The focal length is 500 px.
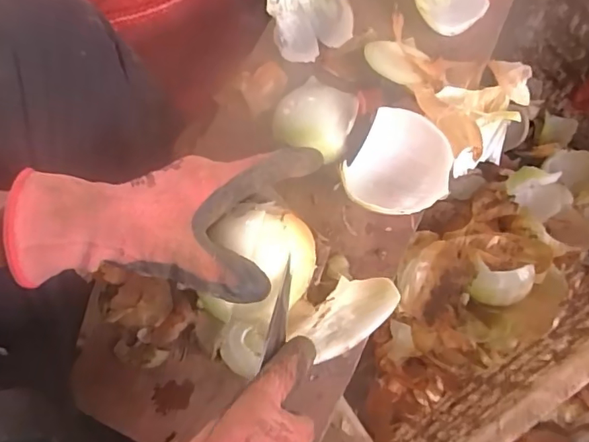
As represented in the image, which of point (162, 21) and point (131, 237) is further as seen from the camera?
point (162, 21)

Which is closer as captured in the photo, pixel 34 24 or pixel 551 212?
pixel 34 24

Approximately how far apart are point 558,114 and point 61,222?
680 millimetres

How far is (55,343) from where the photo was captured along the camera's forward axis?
1.227ft

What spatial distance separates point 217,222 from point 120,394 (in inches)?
6.29

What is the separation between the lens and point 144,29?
57.6 centimetres

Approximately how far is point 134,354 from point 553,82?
2.145ft

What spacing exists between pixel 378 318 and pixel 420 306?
17.9 cm

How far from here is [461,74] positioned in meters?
0.42

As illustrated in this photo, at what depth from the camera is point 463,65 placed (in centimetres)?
42.5

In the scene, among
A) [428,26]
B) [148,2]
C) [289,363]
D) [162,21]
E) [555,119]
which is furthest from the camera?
[555,119]

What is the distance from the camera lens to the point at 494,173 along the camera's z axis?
0.61 meters

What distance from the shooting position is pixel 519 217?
0.56 meters

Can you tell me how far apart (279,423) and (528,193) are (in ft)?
1.61

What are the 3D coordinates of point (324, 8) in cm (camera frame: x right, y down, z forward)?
(2.8, -19.4, 46.0)

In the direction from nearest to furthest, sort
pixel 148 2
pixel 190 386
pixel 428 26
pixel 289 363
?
1. pixel 289 363
2. pixel 190 386
3. pixel 428 26
4. pixel 148 2

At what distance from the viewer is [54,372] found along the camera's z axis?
366 millimetres

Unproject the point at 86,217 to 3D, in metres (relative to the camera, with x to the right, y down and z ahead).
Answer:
(-0.123, -0.002, 0.303)

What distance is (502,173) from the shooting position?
60.4 centimetres

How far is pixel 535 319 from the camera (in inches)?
20.78

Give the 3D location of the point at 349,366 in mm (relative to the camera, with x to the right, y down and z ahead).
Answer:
(42, 110, 380)

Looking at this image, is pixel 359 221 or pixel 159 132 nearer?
pixel 359 221
